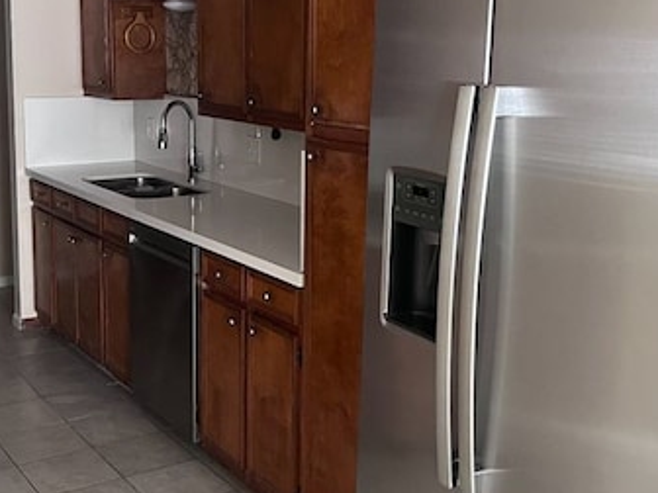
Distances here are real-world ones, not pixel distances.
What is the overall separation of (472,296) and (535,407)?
0.23 m

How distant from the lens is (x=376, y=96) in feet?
6.72

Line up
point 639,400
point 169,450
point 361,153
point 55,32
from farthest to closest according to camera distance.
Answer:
1. point 55,32
2. point 169,450
3. point 361,153
4. point 639,400

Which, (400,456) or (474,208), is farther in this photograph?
(400,456)

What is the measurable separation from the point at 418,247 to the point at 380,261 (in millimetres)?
96

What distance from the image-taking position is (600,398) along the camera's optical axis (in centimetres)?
161

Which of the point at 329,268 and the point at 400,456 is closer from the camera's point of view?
the point at 400,456

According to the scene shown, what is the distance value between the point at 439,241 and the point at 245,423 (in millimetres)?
1561

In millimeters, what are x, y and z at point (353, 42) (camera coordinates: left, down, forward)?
(-65, -550, 2457)

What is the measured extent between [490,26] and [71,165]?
3.74 m

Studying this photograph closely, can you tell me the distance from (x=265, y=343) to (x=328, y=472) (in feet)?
1.62

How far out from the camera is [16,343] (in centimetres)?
490

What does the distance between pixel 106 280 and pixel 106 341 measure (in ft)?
0.99

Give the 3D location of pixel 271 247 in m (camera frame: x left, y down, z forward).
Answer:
(0.20, 0.00, 3.15)

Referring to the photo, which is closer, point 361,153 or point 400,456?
point 400,456

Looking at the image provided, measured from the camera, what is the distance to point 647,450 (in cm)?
156

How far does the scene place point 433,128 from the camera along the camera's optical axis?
1.90m

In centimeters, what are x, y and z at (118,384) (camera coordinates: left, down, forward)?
(99, 65, 433)

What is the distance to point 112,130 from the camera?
16.9 ft

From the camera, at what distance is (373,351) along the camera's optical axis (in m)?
2.15

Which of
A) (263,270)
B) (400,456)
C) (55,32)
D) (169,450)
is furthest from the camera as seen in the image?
(55,32)

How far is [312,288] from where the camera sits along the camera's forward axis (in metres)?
2.74

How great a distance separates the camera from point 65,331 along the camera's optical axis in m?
4.78
